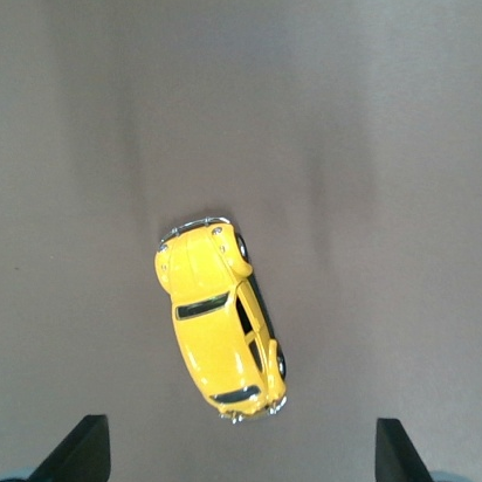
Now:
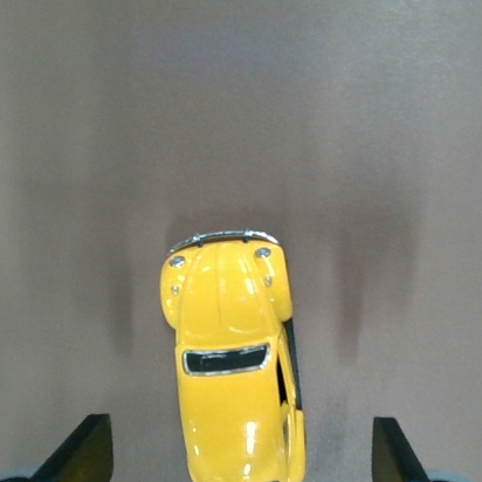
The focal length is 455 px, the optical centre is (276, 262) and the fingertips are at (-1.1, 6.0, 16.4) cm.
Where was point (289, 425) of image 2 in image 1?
[258, 346]
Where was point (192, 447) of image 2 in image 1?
[192, 365]
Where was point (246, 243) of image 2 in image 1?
[206, 227]
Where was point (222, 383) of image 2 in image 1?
[201, 322]
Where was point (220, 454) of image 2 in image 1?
[210, 369]
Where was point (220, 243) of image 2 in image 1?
[189, 231]
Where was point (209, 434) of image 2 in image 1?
[201, 356]
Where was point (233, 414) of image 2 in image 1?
[212, 342]
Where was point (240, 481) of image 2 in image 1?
[229, 387]
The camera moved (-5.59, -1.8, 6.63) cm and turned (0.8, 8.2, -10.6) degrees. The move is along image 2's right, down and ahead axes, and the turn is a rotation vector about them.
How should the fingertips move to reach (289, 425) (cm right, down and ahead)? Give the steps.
In image 1: (258, 346)
Lens distortion: small
Corrected for the turn = (258, 346) rotated by (-0.8, -8.2, 10.6) degrees = (176, 343)
Disparity in x = 176 - 289 = -113 px
Pixels from centre = 176 - 276 = -100 px
Depth = (focal length * move right - pixels from centre * move ahead) / disparity = (455 * (-5.59) - (-100) * 6.63) / (-113) = (-2543.45 - (-663)) / (-113) = -1880.45 / (-113) = 16.6 cm
Right of the camera = (x - centre x) * depth / focal length = (289 - 276) * 16.6 / 455 = 0.5 cm
Down from the camera = (y - centre y) * depth / focal length = (425 - 262) * 16.6 / 455 = 5.9 cm
From the fingertips = (right, down, depth) - fingertips = (0.5, 5.9, 16.6) - (-1.1, 6.0, 16.4) = (1.6, -0.1, 0.2) cm
Between the fingers? yes
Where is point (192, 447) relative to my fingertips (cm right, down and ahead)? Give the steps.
In image 1: (192, 365)
Lens distortion: small
Corrected for the turn = (192, 365) rotated by (-0.8, -8.2, 10.6) degrees = (103, 352)
Disparity in y = 352 - 447 = -95 px
Pixels from centre = 352 - 262 = 90 px
Depth = (focal length * move down - pixels from centre * move ahead) / disparity = (455 * (-1.8) - 90 * 6.63) / (-95) = (-819 - 596.7) / (-95) = -1415.7 / (-95) = 14.9 cm
Right of the camera = (x - centre x) * depth / focal length = (192 - 276) * 14.9 / 455 = -2.8 cm
Down from the camera = (y - centre y) * depth / focal length = (447 - 262) * 14.9 / 455 = 6.1 cm
From the fingertips = (right, down, depth) - fingertips = (-2.8, 6.1, 14.9) - (-1.1, 6.0, 16.4) = (-1.7, 0.1, -1.5) cm
Between the fingers? yes
